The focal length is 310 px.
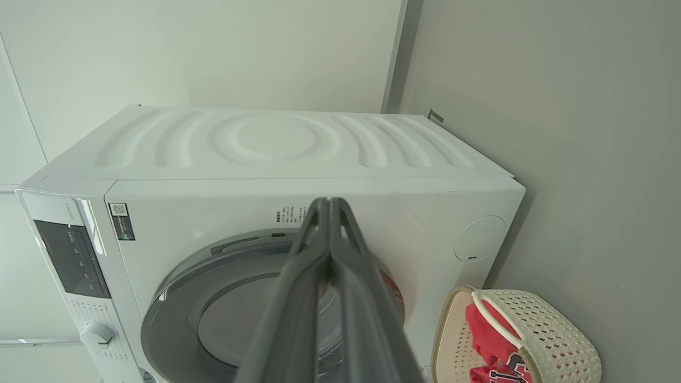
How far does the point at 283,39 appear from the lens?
3.136 feet

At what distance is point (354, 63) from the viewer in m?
1.031

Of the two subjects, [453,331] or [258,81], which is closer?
[453,331]

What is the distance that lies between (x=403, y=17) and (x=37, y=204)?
103.9 centimetres

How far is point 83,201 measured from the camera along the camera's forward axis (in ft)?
1.190

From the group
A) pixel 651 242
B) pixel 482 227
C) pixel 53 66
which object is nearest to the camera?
pixel 651 242

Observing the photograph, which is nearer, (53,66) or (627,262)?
(627,262)

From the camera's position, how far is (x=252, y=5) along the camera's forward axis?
35.15 inches

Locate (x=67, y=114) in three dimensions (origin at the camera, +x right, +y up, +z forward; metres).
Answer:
(-0.843, 0.240, 0.883)

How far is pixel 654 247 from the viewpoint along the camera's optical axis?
0.408 m

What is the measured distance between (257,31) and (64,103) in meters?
0.629

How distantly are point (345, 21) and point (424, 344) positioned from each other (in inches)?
36.41

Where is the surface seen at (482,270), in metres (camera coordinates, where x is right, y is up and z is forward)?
(0.276, -0.156, 0.616)

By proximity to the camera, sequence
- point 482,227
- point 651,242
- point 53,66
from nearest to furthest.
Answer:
point 651,242 → point 482,227 → point 53,66

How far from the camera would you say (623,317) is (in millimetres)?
436

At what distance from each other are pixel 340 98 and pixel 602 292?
865 mm

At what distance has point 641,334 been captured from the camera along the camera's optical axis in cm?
41.0

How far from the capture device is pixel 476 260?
60.2 centimetres

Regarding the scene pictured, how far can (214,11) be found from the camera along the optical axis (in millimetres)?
879

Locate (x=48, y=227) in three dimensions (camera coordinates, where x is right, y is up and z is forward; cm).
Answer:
(-39.3, -4.8, 37.5)

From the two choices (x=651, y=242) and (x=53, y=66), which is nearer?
(x=651, y=242)

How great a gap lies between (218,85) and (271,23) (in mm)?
249

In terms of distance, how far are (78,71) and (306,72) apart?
26.63 inches
